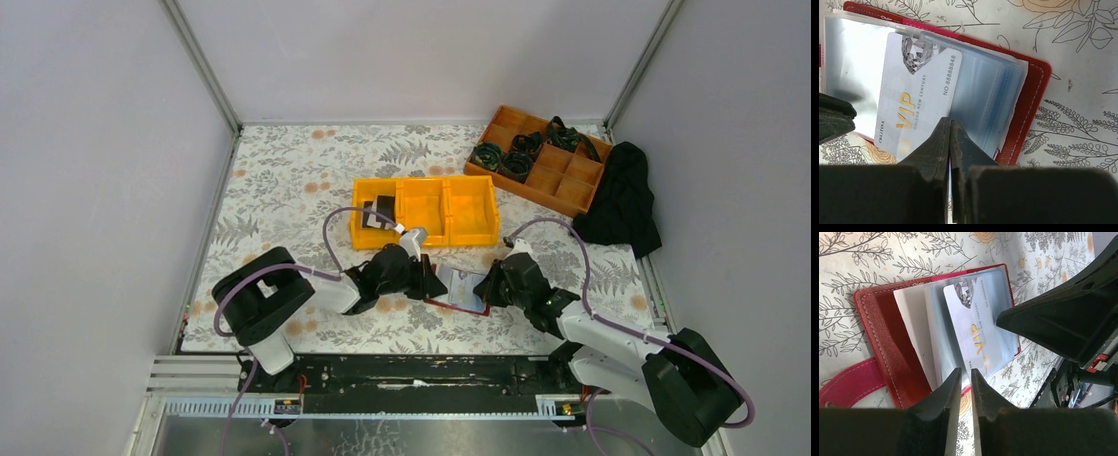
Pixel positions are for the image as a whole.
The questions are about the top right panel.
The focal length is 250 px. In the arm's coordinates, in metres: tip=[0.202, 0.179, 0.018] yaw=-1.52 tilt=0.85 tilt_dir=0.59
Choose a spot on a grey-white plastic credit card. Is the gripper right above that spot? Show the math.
Grey-white plastic credit card: at (919, 91)
Where the gripper would land: (962, 118)
Gap right in the image ≈ -0.023 m
Gap up in the image ≈ 0.018 m
Image right, in the arm's axes = (cos(yaw), sin(yaw)) = (cos(-1.52), sin(-1.52)) = (0.051, -0.999)
Image up, in the arm's axes = (-sin(yaw), cos(yaw)) = (0.999, 0.051)
Move = gap right × image right + gap up × image up = -0.023 × (0.051, -0.999) + 0.018 × (0.999, 0.051) = (0.017, 0.024) m
New position = tip + move = (0.202, 0.179) + (0.017, 0.024) = (0.219, 0.203) m
Distance to move = √(0.017² + 0.024²) = 0.029 m
Lined up (within 0.02 m)? 0.029 ≥ 0.02, so no
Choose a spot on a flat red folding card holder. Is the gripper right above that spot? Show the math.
Flat red folding card holder: at (1036, 97)
Where the gripper would land: (962, 118)
Gap right in the image ≈ 0.046 m
Gap up in the image ≈ 0.019 m
Image right, in the arm's axes = (cos(yaw), sin(yaw)) = (cos(-1.52), sin(-1.52)) = (0.051, -0.999)
Image up, in the arm's axes = (-sin(yaw), cos(yaw)) = (0.999, 0.051)
Move = gap right × image right + gap up × image up = 0.046 × (0.051, -0.999) + 0.019 × (0.999, 0.051) = (0.021, -0.045) m
New position = tip + move = (0.202, 0.179) + (0.021, -0.045) = (0.223, 0.134) m
Distance to move = √(0.021² + (-0.045)²) = 0.050 m
Lined up (within 0.02 m)? 0.050 ≥ 0.02, so no
